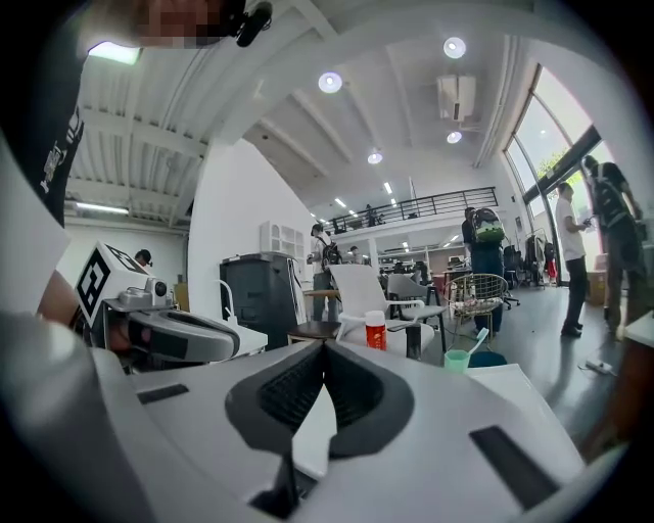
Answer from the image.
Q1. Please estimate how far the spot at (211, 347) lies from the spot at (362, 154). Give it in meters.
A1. Just about 6.671 m.

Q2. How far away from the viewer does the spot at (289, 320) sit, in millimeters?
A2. 1295 mm.

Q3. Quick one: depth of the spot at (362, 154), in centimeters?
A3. About 508.8 cm.

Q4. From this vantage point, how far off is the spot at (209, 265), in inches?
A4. 45.8 in or so.

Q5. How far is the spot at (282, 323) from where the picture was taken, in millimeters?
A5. 1221 mm from the camera.

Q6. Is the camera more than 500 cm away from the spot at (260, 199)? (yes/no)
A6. No.

